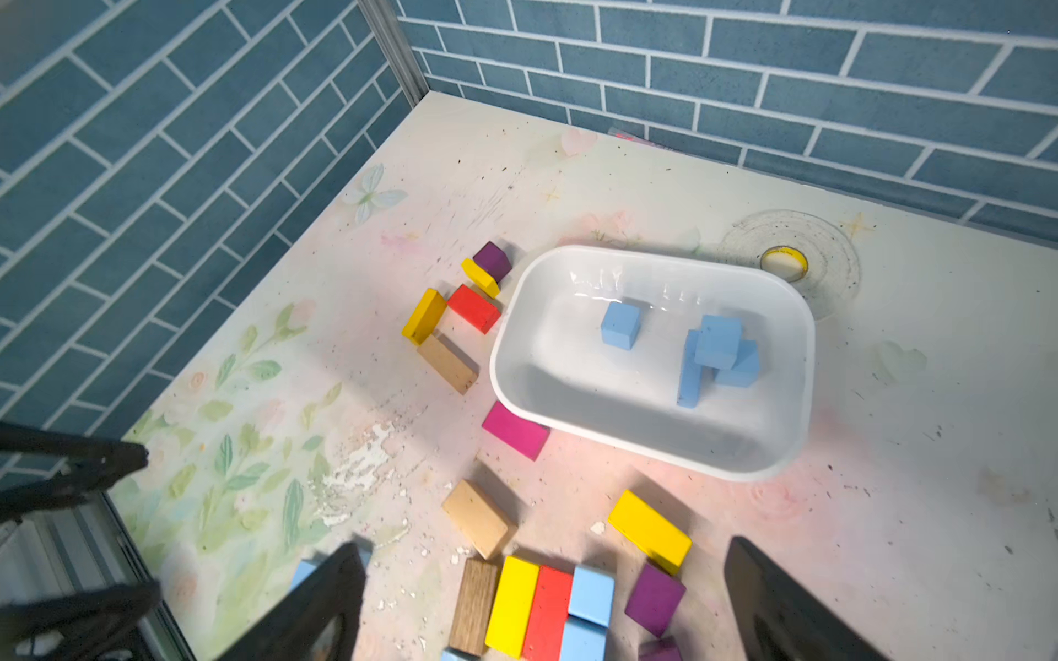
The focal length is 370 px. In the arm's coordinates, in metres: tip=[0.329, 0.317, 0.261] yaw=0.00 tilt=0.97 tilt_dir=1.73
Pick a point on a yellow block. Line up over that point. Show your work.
Yellow block: pixel (637, 521)
Spot straight below the gripper: (601, 555)
Gap right in the image ≈ 0.031 m
Gap up in the image ≈ 0.022 m
Image right, in the arm's axes = (cos(yaw), sin(yaw)) = (cos(0.00), sin(0.00)) = (1.000, 0.000)
Image up, in the arm's axes = (-sin(yaw), cos(yaw)) = (0.000, 1.000)
Move = gap right × image right + gap up × image up = 0.031 × (1.000, 0.000) + 0.022 × (0.000, 1.000) = (0.031, 0.022) m
New position = tip + move = (0.329, 0.317) + (0.031, 0.022) = (0.360, 0.339) m
Length of the move = √(0.031² + 0.022²) = 0.038 m
Already lined up (within 0.02 m)? 0.038 ≥ 0.02, so no
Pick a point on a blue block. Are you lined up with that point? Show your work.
Blue block: pixel (722, 329)
Spot straight below the gripper: (601, 555)
Gap right in the image ≈ 0.111 m
Gap up in the image ≈ 0.152 m
Image right, in the arm's axes = (cos(yaw), sin(yaw)) = (cos(0.00), sin(0.00)) = (1.000, 0.000)
Image up, in the arm's axes = (-sin(yaw), cos(yaw)) = (0.000, 1.000)
Move = gap right × image right + gap up × image up = 0.111 × (1.000, 0.000) + 0.152 × (0.000, 1.000) = (0.111, 0.152) m
New position = tip + move = (0.329, 0.317) + (0.111, 0.152) = (0.440, 0.469) m
Length of the move = √(0.111² + 0.152²) = 0.188 m
Lined up (within 0.02 m)? 0.188 ≥ 0.02, so no
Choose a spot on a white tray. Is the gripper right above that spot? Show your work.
White tray: pixel (575, 384)
Spot straight below the gripper: (601, 555)
Gap right in the image ≈ -0.015 m
Gap up in the image ≈ 0.140 m
Image right, in the arm's axes = (cos(yaw), sin(yaw)) = (cos(0.00), sin(0.00)) = (1.000, 0.000)
Image up, in the arm's axes = (-sin(yaw), cos(yaw)) = (0.000, 1.000)
Move = gap right × image right + gap up × image up = -0.015 × (1.000, 0.000) + 0.140 × (0.000, 1.000) = (-0.015, 0.140) m
New position = tip + move = (0.329, 0.317) + (-0.015, 0.140) = (0.314, 0.457) m
Length of the move = √((-0.015)² + 0.140²) = 0.141 m
Lined up (within 0.02 m)? 0.141 ≥ 0.02, so no
